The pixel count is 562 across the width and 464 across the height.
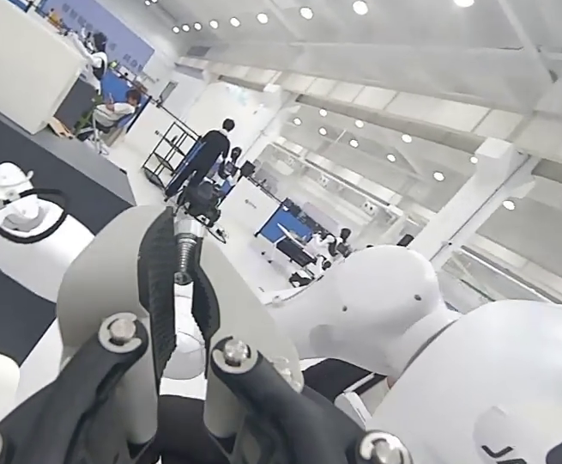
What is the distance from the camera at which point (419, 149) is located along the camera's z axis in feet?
22.245

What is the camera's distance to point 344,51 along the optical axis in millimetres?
6631

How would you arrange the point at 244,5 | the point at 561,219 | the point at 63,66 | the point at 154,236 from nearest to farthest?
the point at 154,236
the point at 63,66
the point at 561,219
the point at 244,5

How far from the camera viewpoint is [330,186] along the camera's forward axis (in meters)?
7.190

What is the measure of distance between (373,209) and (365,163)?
80.0 cm

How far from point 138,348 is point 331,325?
1.333ft

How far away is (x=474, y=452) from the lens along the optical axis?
26.7 centimetres

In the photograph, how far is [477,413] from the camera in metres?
0.282

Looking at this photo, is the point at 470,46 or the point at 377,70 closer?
the point at 470,46

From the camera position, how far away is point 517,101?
542.6 centimetres

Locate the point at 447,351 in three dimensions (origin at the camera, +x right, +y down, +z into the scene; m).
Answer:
(0.125, 0.091, 0.343)

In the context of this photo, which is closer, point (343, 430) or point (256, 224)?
point (343, 430)

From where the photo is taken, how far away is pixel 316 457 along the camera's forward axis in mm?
71

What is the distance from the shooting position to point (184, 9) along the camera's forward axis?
6.986 m

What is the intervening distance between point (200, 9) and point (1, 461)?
813.1 centimetres

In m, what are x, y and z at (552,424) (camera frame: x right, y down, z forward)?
(0.154, 0.110, 0.260)

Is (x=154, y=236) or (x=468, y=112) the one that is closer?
(x=154, y=236)

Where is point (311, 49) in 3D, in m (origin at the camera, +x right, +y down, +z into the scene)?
(0.491, -2.976, 7.053)

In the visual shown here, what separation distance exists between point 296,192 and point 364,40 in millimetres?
2445

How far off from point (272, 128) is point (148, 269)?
715.6 centimetres

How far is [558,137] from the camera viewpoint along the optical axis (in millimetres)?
4871

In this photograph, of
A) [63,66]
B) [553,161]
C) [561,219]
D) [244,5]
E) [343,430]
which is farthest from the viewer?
[244,5]

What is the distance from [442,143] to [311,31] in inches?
106.82
